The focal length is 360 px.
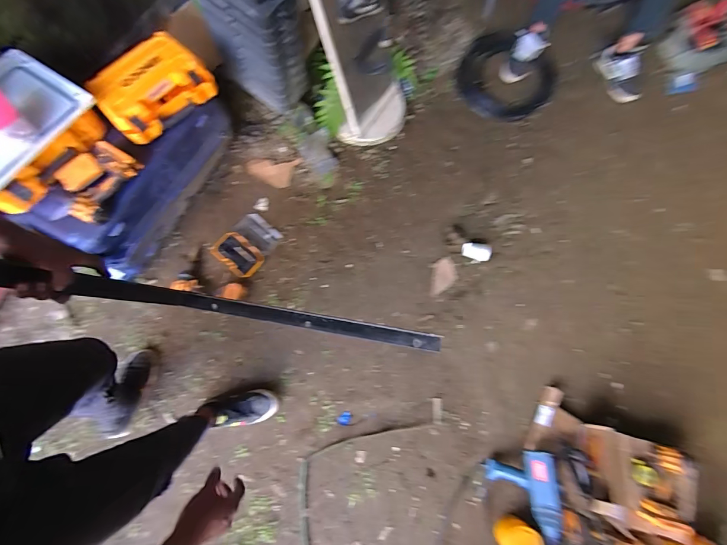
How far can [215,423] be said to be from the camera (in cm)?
112.9

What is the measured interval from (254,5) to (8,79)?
0.739 metres

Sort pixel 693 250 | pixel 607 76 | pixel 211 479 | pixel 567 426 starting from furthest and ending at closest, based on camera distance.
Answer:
pixel 607 76 > pixel 693 250 > pixel 567 426 > pixel 211 479

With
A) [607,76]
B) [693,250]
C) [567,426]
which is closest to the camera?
[567,426]

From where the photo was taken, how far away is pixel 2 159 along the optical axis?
97.9 cm

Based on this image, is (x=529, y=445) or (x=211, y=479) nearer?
(x=211, y=479)

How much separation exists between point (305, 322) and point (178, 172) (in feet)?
2.724

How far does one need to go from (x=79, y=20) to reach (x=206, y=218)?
78.4cm

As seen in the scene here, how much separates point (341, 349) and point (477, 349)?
0.502 m

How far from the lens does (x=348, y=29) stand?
7.487 ft

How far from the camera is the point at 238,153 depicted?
1.429 metres

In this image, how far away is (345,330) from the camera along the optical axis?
75.9 cm

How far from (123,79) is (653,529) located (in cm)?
212.8

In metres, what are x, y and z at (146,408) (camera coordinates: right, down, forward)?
(-0.736, 0.461, 1.207)

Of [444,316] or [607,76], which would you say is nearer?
[444,316]

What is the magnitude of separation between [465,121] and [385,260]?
0.708 meters

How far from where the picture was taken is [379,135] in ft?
4.756

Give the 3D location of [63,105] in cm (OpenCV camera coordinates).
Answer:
(-86.9, -48.5, 103.1)

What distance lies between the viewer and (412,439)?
1.240 meters

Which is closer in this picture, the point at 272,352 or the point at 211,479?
the point at 211,479

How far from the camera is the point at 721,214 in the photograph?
1.405 m

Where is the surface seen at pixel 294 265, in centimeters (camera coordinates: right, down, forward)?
(-26.4, -2.8, 136.2)

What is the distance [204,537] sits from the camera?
52.7 centimetres
